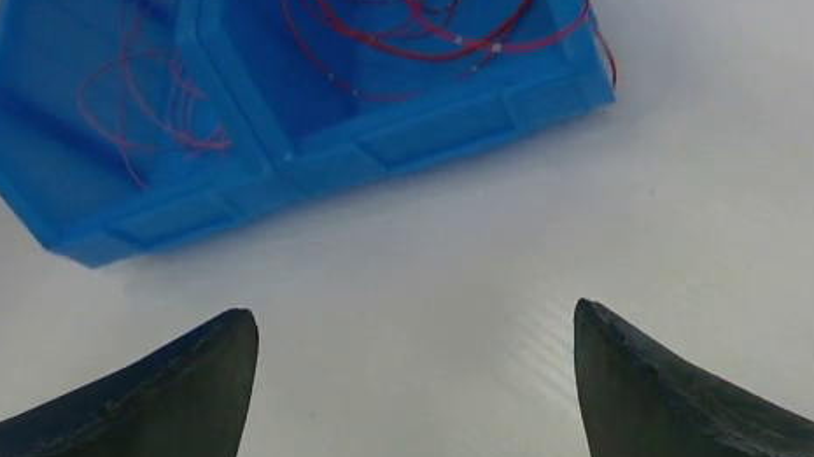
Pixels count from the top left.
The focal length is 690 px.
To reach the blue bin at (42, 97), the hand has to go left.
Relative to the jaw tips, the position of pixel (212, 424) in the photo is lower.
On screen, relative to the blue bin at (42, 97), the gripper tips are lower.
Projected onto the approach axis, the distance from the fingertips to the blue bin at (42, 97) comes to 9 inches.
